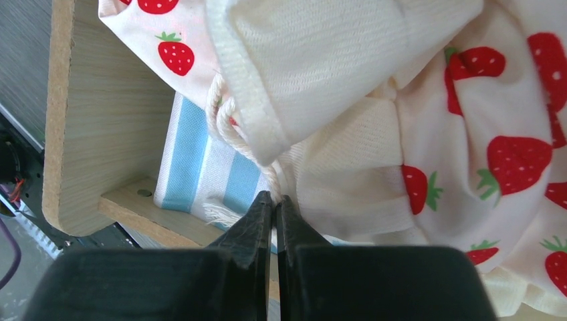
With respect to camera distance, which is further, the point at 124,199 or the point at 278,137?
the point at 124,199

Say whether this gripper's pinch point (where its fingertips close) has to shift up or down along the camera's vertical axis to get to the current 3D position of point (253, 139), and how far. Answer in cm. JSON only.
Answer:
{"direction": "up", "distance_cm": 2.5}

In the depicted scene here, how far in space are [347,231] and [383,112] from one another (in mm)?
42

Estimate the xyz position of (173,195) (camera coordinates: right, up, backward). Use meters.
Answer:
(-0.073, -0.021, -0.197)

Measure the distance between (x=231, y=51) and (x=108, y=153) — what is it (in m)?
0.150

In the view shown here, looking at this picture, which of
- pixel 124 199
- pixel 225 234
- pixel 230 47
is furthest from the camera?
pixel 124 199

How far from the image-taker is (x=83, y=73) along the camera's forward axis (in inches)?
5.69

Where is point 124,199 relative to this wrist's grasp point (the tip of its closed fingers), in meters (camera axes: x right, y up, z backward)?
(-0.101, -0.006, -0.044)

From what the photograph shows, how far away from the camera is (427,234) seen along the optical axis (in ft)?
0.299

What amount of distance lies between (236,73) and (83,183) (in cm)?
15.1

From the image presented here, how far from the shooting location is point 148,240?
347 millimetres

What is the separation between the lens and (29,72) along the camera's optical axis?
1.099 feet

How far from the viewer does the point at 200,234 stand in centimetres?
18.6

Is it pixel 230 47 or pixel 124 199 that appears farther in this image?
pixel 124 199

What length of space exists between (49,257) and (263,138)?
47.2cm

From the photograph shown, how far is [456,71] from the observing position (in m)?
0.086

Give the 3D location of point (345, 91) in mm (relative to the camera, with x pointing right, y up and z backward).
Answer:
(17, 19, -75)

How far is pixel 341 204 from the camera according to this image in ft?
0.328

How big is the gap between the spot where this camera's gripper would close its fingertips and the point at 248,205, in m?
0.050

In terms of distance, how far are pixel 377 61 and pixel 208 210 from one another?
0.158 m

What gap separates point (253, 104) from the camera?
73 mm

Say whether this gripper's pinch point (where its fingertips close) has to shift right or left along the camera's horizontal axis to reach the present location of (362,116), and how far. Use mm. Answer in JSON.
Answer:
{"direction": "right", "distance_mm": 29}

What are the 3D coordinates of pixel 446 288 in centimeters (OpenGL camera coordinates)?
(1.8, -1.4, -3.2)

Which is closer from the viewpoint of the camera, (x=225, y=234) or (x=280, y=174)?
(x=225, y=234)

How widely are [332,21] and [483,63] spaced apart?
51 millimetres

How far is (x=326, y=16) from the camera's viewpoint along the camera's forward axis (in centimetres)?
6.7

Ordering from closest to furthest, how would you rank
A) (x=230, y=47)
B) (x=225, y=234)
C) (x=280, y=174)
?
(x=230, y=47)
(x=225, y=234)
(x=280, y=174)
